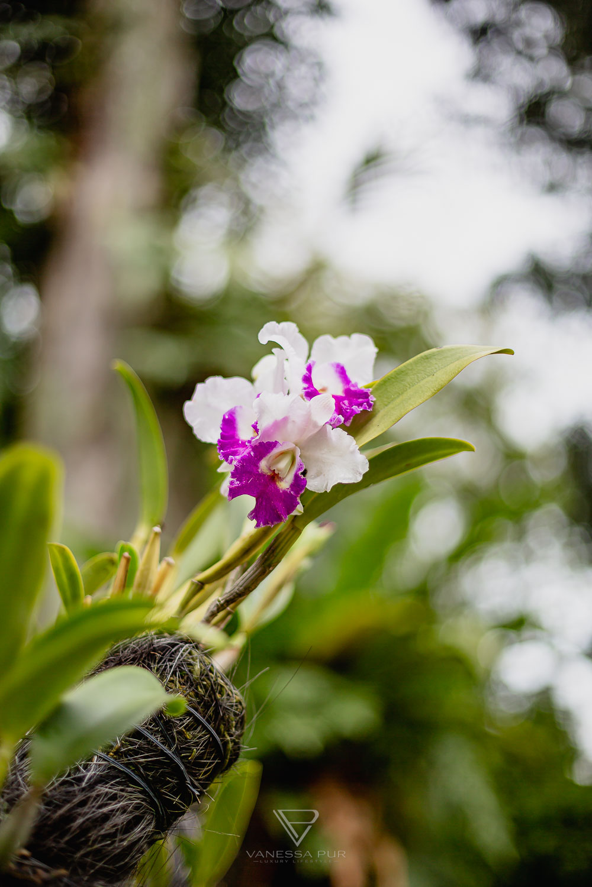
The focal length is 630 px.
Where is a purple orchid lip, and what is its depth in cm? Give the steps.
Location: (266, 484)
Edges: (245, 446), (286, 518)
Span in the image = sqrt((286 - 245)**2 + (518 - 446)**2) = 83 px
Actual span ~ 5.0 cm
Distance from the camera = focal length * actual span / span in the image = 630 * 5.0 / 83 = 38.0 cm
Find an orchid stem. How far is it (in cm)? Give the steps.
Location: (256, 571)
Edges: (205, 622), (299, 527)
Span in the image = sqrt((299 - 205)**2 + (622 - 527)**2) = 134 px
Actual span ~ 8.5 cm
Distance from the camera = focal length * actual span / span in the image = 630 * 8.5 / 134 = 40.0 cm
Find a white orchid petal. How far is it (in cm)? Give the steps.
Location: (289, 350)
Edges: (274, 321), (301, 390)
Span in the image = sqrt((301 - 274)**2 + (390 - 321)**2) = 74 px
Actual span ~ 4.8 cm
Distance from the camera = focal length * actual span / span in the image = 630 * 4.8 / 74 = 40.9 cm
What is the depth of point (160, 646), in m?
0.403
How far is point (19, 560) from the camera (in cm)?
29.1
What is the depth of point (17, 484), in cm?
28.9
